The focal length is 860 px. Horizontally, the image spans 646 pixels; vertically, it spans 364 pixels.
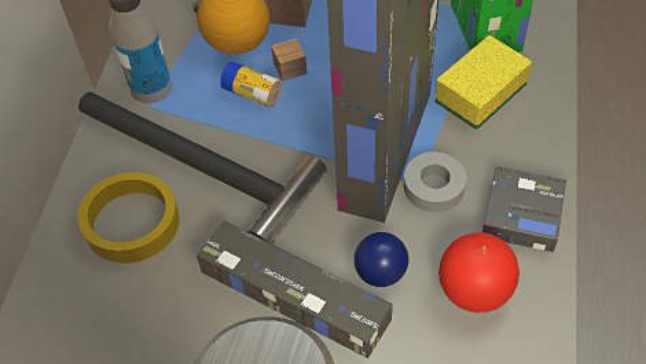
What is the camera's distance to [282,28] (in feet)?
3.494

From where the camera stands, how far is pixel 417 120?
939 mm

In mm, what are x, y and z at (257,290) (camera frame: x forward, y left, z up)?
(823, 61, -103)

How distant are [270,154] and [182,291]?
0.185m

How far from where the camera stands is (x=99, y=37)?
199.4 centimetres

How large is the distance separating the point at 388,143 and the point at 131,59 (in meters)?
0.318

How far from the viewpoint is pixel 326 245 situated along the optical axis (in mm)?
880

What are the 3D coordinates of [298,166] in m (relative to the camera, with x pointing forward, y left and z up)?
(0.915, 0.025, 0.016)

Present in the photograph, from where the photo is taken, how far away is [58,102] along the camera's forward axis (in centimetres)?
143.4

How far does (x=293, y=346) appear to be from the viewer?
39.2cm

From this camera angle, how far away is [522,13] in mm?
977

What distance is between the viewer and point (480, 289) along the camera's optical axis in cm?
77.6

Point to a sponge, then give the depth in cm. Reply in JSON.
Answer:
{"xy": [483, 81], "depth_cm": 95.0}
